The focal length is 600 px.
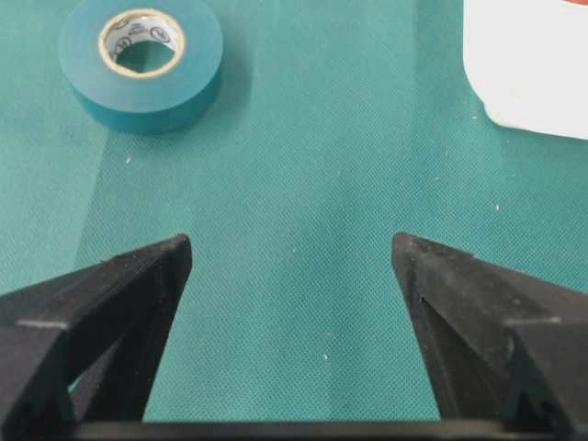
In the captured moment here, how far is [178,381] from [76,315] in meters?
0.145

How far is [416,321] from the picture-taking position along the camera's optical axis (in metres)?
0.137

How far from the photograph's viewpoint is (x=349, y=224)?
0.854 feet

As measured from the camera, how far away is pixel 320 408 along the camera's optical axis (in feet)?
0.761

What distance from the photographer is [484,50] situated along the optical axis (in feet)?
0.809

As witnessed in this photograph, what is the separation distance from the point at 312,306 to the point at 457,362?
0.126 metres

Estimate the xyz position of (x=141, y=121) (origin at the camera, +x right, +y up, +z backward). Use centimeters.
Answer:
(-6.4, 4.6, -25.6)

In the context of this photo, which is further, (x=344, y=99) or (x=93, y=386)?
(x=344, y=99)

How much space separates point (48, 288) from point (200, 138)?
17.1 cm

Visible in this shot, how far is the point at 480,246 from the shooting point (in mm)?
261

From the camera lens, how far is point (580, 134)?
0.782ft

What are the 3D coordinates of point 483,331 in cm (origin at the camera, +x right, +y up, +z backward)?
(3.2, -1.7, -9.8)

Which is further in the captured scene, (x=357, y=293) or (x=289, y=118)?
(x=289, y=118)

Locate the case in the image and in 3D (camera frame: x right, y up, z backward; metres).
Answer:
(528, 64), at (0.119, 0.082, -0.297)

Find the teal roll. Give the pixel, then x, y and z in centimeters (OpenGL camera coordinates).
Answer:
[141, 62], at (-7.0, 7.9, -28.2)

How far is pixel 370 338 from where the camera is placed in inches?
9.58

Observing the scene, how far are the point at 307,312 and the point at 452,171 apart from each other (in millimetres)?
95

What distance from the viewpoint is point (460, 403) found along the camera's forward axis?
0.116m
